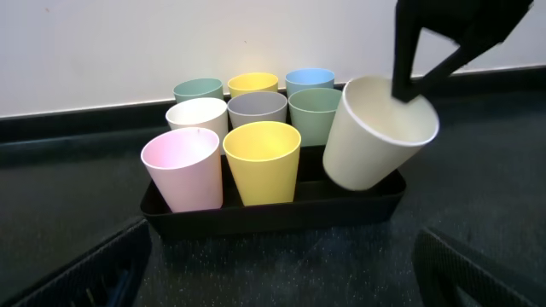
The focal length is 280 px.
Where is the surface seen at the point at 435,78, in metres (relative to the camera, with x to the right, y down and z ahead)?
(0.125, -0.056, 0.204)

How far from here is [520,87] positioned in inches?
19.93

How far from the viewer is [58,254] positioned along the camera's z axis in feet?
0.92

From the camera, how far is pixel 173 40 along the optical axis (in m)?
0.43

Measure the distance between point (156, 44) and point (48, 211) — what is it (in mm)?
278

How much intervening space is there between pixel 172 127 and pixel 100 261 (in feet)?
0.92

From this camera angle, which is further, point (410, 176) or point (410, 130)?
point (410, 176)

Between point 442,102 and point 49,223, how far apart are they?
623 millimetres

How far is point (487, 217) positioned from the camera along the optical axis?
27.6 centimetres

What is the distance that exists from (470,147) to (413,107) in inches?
9.07

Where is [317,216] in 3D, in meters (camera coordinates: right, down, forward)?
(0.049, 0.060, 0.266)

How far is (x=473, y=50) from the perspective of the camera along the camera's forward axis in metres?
0.17

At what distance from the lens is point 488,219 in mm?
275

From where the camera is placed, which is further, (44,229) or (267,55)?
(267,55)

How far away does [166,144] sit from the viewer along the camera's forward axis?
0.997 ft

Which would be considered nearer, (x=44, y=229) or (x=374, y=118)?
(x=374, y=118)

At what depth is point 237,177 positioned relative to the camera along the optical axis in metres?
0.27

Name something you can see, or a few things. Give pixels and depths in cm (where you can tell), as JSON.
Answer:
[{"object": "cream cup", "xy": [374, 136], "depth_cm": 18.4}, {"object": "pink cup", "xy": [184, 166], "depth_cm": 24.7}, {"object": "yellow cup", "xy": [262, 158]}, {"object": "sage green cup", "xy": [316, 111]}, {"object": "black tray", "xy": [273, 212], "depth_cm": 26.4}]
